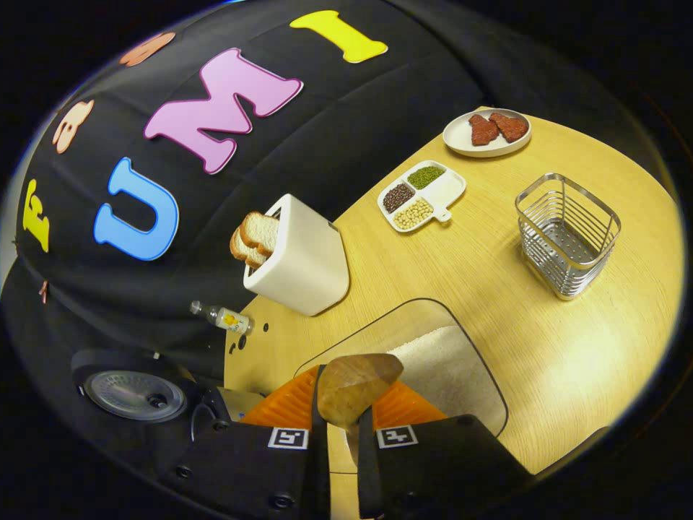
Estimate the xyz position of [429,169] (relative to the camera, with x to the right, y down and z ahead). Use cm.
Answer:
(16.9, -20.9, 41.5)

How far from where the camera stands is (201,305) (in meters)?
0.50

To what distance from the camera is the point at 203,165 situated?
45.0 cm

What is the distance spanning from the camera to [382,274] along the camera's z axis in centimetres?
38.0

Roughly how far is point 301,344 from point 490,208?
44.0 cm

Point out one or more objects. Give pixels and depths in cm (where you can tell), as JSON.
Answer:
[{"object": "wire basket", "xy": [567, 235]}, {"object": "toaster", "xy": [302, 260], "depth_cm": 33.6}, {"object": "pale wood-grain bench", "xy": [525, 347], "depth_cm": 17.4}]

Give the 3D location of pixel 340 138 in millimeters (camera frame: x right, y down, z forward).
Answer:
(-13, -362, 526)

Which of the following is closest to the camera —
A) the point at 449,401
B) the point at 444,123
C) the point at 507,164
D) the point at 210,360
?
the point at 449,401

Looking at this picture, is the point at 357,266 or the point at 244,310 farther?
the point at 244,310

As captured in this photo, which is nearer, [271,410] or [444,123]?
[271,410]

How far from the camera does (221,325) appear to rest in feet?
1.73

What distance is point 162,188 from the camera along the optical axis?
432 millimetres

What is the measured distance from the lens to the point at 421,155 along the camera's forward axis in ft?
1.56

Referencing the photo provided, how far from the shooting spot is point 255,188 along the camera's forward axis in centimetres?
53.6

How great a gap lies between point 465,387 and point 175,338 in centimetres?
93.7

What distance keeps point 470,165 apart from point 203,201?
626mm

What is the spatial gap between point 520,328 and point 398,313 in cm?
17.0

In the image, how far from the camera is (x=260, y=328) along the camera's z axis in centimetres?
56.7
